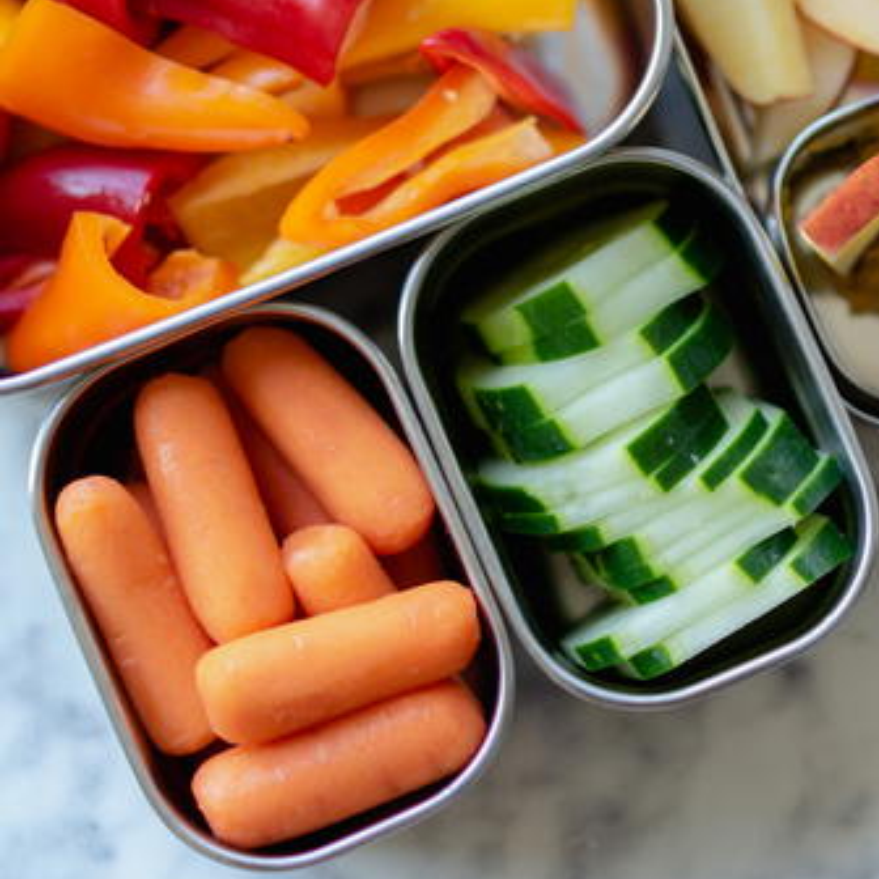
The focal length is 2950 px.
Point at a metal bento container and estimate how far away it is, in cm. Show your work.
Position in the image: (108, 451)
Edge pixels: (150, 357), (380, 838)
Span in pixels = √((380 − 150)² + (838 − 357)²) = 533 px
Actual span ≈ 9.3 cm
Distance = focal length × actual span ÷ span in pixels = 2950 × 9.3 ÷ 533 = 51.5 cm
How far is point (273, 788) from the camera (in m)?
0.49
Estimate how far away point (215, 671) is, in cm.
49.2
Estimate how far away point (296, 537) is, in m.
0.51
